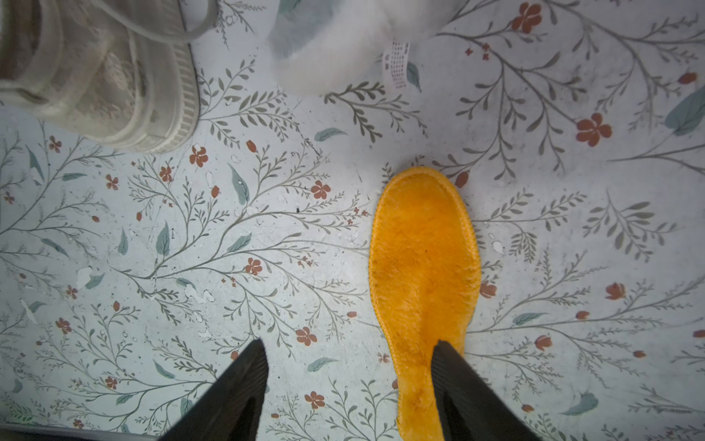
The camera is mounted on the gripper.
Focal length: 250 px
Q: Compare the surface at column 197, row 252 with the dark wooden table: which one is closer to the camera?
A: I can't answer that: there isn't a dark wooden table in the photo.
